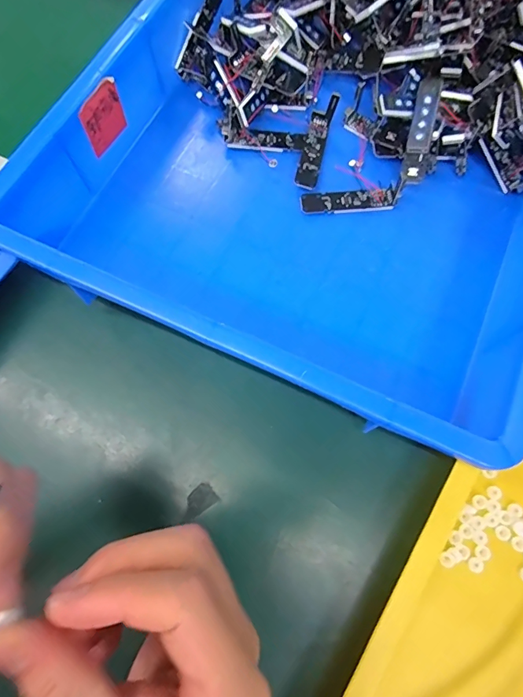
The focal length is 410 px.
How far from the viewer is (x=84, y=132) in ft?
1.02

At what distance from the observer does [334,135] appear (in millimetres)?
369

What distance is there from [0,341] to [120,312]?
9.4 centimetres

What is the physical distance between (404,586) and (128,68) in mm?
420

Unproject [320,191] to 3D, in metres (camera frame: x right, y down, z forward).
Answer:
(0.050, -0.134, 0.350)

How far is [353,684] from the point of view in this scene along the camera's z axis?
222mm

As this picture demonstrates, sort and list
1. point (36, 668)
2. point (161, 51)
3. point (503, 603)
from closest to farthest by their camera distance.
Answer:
point (36, 668) < point (503, 603) < point (161, 51)

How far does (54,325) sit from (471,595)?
344mm

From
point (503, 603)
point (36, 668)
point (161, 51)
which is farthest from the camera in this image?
point (161, 51)

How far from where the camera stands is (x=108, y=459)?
29.6cm

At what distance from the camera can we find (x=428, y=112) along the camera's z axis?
13.02 inches

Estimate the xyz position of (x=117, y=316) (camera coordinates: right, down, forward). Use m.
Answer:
(-0.113, -0.025, 0.323)

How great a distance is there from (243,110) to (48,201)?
17.9 centimetres

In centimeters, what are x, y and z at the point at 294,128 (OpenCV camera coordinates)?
(2.9, -19.9, 37.2)

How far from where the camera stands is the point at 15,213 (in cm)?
28.2

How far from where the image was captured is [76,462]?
0.964ft

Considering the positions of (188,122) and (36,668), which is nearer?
(36,668)

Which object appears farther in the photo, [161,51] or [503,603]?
[161,51]

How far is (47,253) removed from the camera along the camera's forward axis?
0.25m

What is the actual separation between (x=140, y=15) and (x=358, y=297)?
0.28 meters

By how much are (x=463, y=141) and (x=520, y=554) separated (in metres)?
0.31

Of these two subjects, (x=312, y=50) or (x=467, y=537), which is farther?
(x=312, y=50)

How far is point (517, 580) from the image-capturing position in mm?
260
